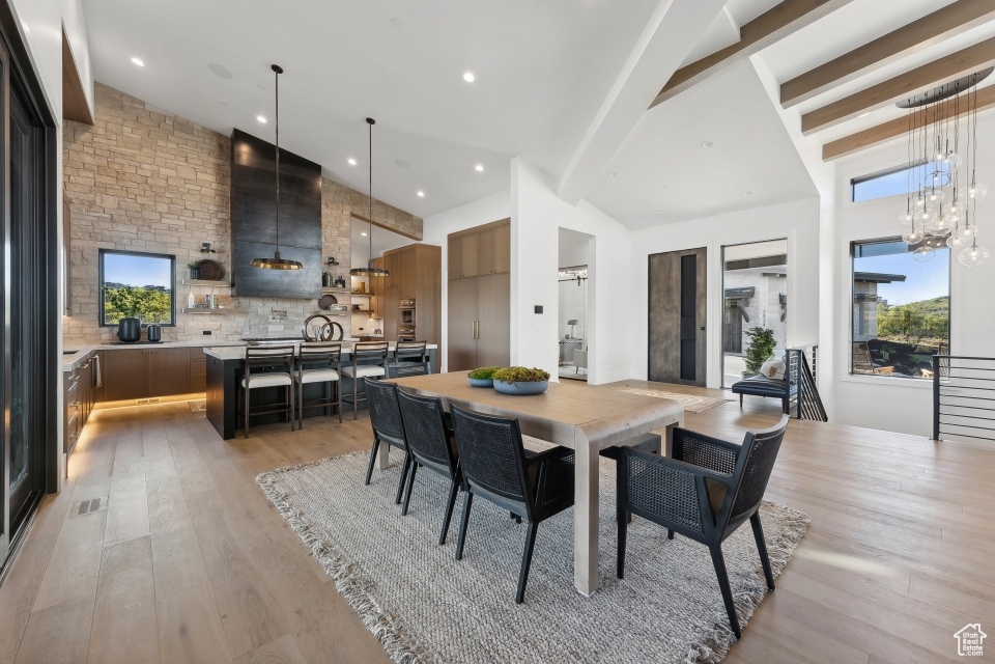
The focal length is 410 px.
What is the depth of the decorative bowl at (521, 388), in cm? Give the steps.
Endpoints: (493, 386), (548, 387)
True size ≈ 31.7 cm
Size in pixels = √((548 - 493)² + (387 - 386)²) = 55 px
Distance = focal length × true size / size in pixels = 410 × 31.7 / 55 = 236.3 cm
